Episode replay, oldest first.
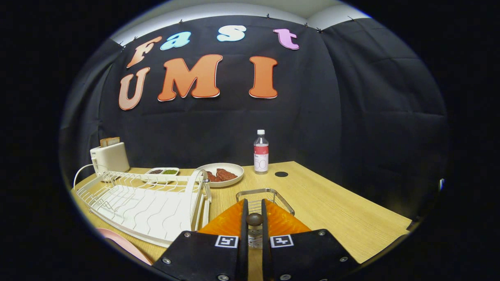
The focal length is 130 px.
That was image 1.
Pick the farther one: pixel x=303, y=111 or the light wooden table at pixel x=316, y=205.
Pixel x=303, y=111

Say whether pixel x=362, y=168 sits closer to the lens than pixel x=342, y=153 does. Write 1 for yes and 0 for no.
1

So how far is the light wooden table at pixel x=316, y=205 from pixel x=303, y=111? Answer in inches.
22.8 inches

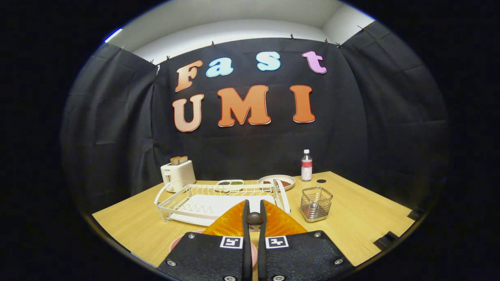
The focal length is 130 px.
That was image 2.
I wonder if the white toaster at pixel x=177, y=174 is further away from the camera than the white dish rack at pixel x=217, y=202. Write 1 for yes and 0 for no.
1

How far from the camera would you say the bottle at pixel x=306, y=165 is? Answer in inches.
24.8 inches

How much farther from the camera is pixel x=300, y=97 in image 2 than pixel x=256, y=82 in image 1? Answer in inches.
6.9 inches

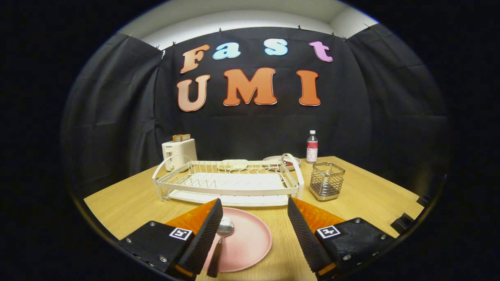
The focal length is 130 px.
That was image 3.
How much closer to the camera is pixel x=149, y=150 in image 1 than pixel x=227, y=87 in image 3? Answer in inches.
9.3 inches

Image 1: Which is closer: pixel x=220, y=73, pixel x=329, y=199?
Pixel x=329, y=199

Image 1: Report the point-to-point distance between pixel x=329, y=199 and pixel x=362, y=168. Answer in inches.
21.4 inches

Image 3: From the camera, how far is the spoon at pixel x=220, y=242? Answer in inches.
6.4 inches

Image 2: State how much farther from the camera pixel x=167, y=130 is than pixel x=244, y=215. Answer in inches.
31.9 inches

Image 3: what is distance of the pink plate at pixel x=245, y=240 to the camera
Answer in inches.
6.6 inches

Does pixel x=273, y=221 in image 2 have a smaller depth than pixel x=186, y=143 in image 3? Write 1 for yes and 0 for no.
1

